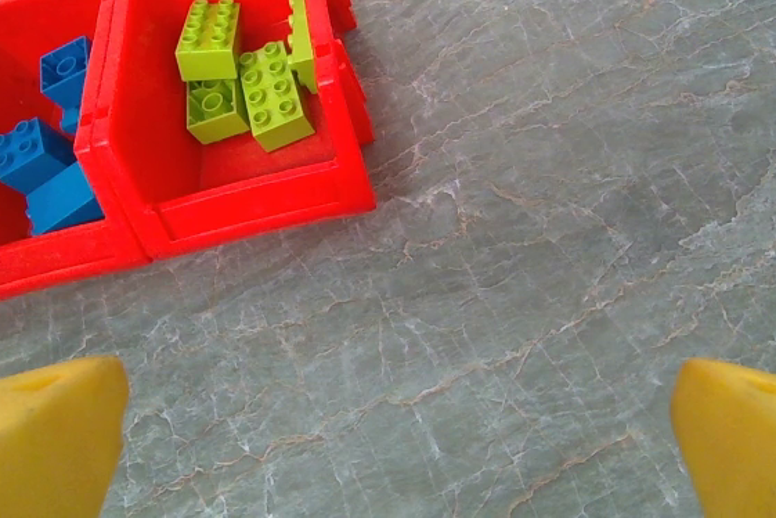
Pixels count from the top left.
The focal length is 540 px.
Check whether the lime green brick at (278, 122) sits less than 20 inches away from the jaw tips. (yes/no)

Yes

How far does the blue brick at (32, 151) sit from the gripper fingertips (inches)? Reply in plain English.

Around 12.3 inches, I'd say.

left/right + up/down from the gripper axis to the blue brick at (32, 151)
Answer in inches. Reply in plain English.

Aligning the claw with the blue brick at (32, 151) in gripper coordinates takes 8.5 inches to the left and 1.9 inches down.

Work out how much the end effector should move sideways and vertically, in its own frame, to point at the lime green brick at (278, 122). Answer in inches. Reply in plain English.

Move 2.7 inches to the left and 1.2 inches down.

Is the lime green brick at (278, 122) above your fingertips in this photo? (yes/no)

Yes.

